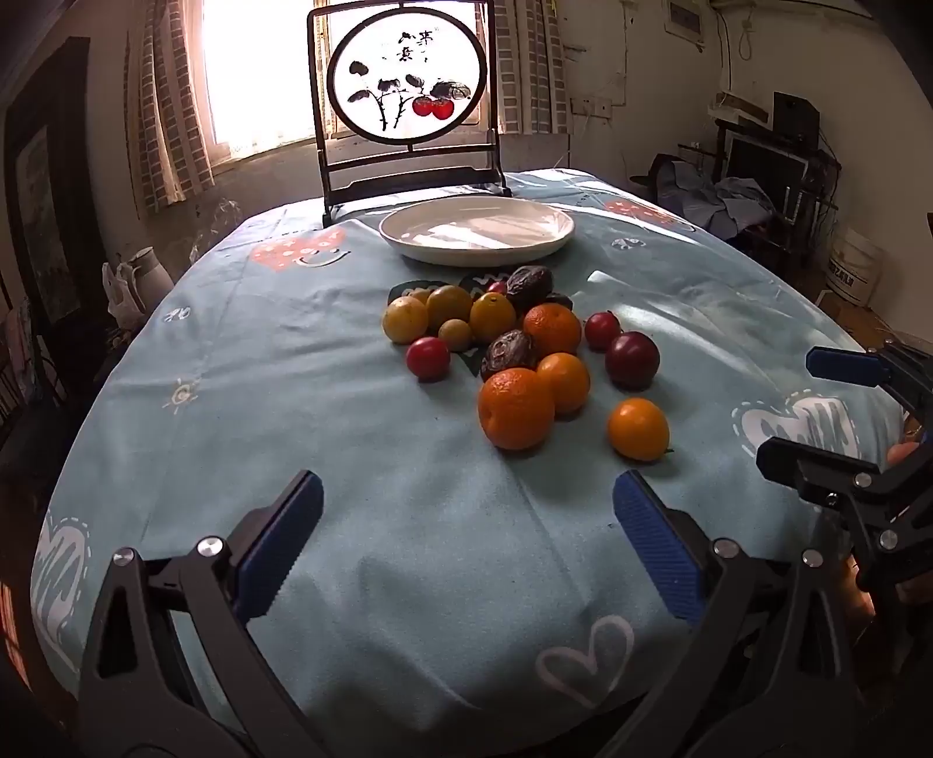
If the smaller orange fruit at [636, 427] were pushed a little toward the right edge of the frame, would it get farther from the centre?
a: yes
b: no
a
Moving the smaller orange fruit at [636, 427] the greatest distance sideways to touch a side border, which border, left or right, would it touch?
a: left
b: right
a
